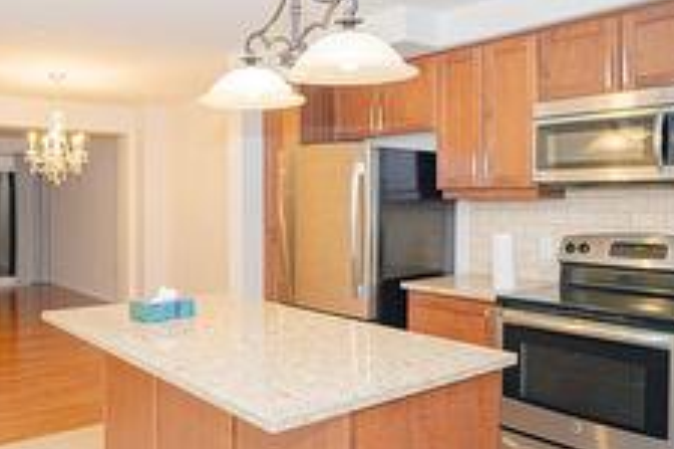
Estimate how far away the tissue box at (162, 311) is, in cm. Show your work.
Edge pixels: (128, 312), (196, 307)
Real size ≈ 25.9 cm
Size in pixels = √((196 − 128)² + (312 − 307)²) = 68 px
Focal length ≈ 640 px
Depth = focal length × real size ÷ size in pixels = 640 × 25.9 ÷ 68 = 243.8 cm
